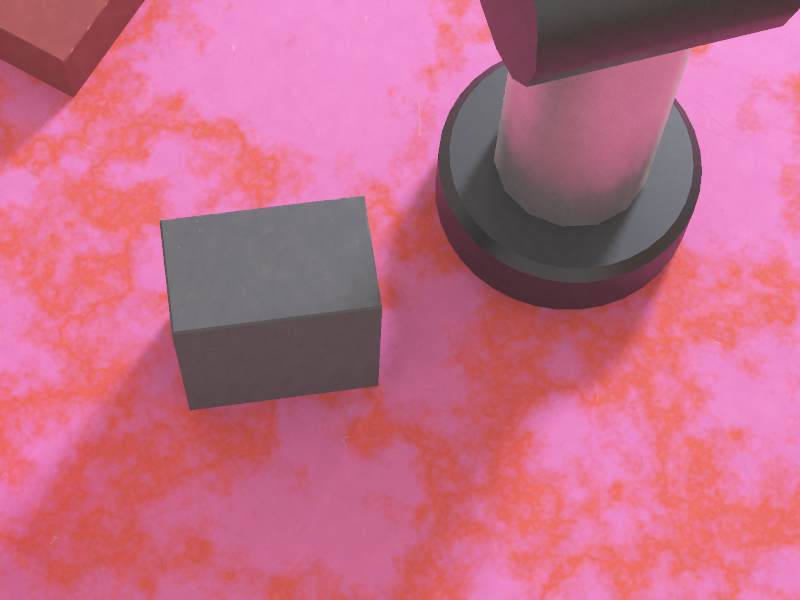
Find the distance between the box @ (273,301) and the camera. Tell me briefly.
Answer: It's 24.6 inches away.
does the surface at (474,7) exceed 20 inches in distance from the camera
Return a boolean.
Answer: true
Of the surface at (702,61) and the surface at (538,86), which is a longer way from the camera? Tell me briefly.
Answer: The surface at (702,61), it's more distant.
How far off is the surface at (353,284) from whoever took this picture? Tell me briefly.
Answer: 24.8 inches.
